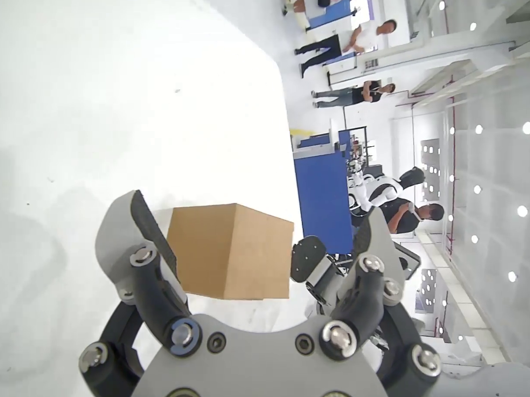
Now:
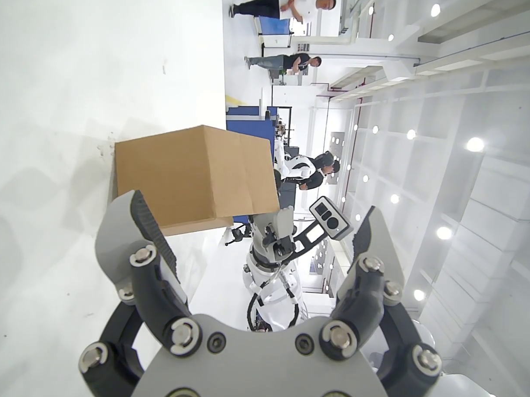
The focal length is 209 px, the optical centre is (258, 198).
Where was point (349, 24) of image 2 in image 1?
[419, 27]
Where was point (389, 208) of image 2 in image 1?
[516, 223]
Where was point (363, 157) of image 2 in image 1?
[469, 164]
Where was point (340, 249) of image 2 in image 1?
[454, 281]
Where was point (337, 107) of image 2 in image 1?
[424, 112]
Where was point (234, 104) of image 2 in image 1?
[305, 135]
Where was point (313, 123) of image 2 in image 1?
[397, 135]
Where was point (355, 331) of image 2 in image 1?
on the gripper
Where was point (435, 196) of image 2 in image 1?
out of view
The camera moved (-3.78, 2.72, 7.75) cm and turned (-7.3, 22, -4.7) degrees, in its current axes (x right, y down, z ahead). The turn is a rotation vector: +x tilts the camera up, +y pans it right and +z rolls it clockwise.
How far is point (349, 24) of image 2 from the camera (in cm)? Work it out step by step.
Match in image 1: (419, 27)
Lens distortion: too large to triangulate
Depth by eye ≈ 501.5 cm
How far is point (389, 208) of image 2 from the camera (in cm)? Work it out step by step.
Match in image 1: (516, 223)
Lens distortion: too large to triangulate
Depth by eye ≈ 553.2 cm
